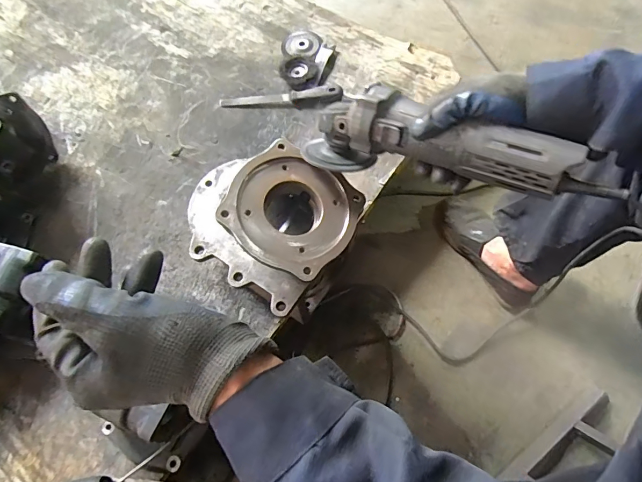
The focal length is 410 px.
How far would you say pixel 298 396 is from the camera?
9.44 inches

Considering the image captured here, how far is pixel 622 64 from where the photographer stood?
13.53 inches

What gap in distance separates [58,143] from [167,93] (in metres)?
0.252

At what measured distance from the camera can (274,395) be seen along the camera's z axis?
23.4cm

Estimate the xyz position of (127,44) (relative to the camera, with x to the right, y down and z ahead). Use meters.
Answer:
(-0.475, -0.481, 1.004)

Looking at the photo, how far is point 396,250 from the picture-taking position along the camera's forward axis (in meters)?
0.883

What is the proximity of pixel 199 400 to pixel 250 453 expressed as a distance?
0.040 meters

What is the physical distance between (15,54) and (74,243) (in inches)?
22.88

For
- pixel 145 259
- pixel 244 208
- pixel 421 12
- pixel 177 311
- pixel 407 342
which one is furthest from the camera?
pixel 421 12

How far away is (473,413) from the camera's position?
0.738m

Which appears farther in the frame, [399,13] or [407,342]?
[399,13]

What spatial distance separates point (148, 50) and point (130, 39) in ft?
0.226

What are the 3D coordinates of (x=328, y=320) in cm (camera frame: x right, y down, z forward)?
(1.5, 15.8, 81.8)

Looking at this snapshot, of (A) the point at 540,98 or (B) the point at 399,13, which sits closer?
(A) the point at 540,98

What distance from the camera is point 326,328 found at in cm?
81.2

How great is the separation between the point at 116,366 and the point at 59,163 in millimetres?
799

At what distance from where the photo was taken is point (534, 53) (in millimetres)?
1107

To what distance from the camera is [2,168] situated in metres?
0.725

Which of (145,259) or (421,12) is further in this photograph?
(421,12)

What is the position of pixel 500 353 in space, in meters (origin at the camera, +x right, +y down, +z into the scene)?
(0.344, 0.215, 0.787)

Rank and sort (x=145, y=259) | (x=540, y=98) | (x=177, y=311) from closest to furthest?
(x=177, y=311), (x=145, y=259), (x=540, y=98)

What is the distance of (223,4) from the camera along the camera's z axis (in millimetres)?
1050

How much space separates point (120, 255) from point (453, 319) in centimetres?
65.2
